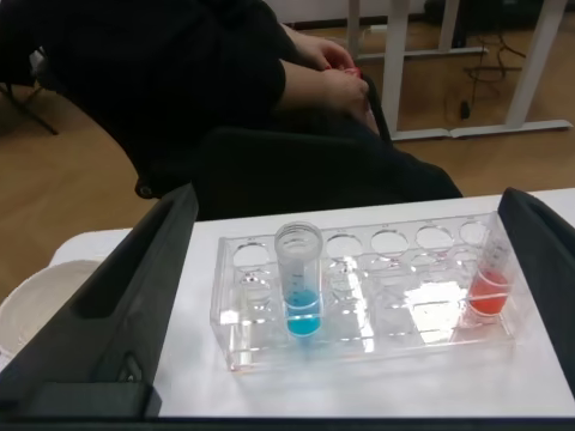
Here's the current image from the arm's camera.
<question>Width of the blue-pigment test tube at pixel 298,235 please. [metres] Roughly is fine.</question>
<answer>0.03 metres</answer>
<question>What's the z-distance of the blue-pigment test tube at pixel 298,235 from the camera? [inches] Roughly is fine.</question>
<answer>10 inches</answer>
